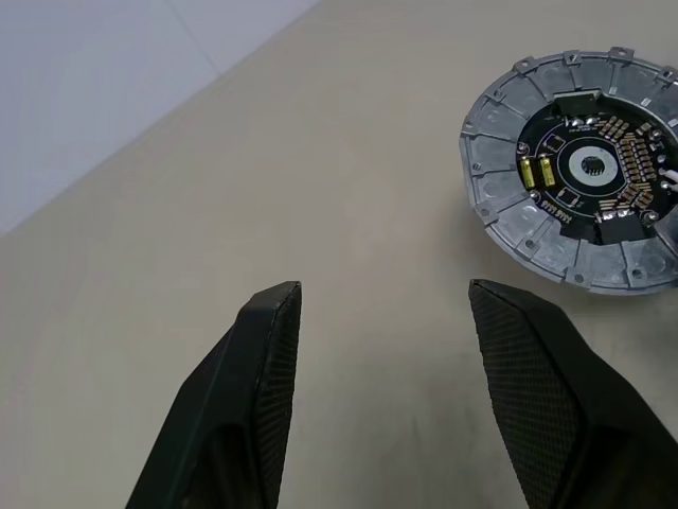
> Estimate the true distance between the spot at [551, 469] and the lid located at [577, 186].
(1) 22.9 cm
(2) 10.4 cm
2
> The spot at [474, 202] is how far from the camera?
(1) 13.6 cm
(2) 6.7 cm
1
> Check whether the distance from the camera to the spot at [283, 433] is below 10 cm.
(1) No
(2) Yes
2
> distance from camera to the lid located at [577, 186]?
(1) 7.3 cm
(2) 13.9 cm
2
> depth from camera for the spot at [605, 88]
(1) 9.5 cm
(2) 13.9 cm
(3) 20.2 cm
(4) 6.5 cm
2
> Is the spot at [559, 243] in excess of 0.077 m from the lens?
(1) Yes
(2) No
1
